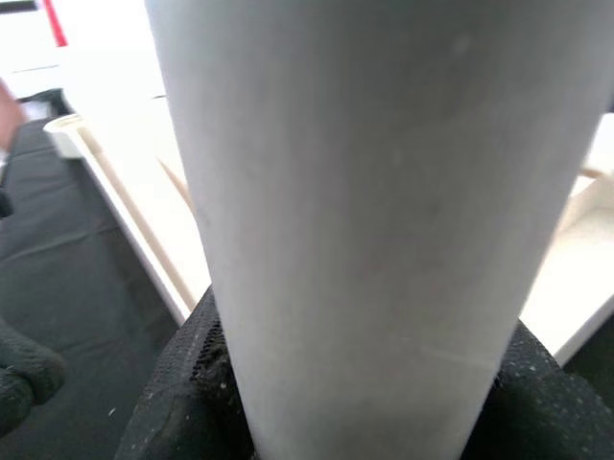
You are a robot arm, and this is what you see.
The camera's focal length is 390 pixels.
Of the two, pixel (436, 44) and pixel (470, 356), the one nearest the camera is pixel (436, 44).
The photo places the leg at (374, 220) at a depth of 4 cm.
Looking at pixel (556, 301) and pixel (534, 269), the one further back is pixel (556, 301).
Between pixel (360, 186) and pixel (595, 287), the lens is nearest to pixel (360, 186).
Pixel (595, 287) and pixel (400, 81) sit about 23 cm from each other.
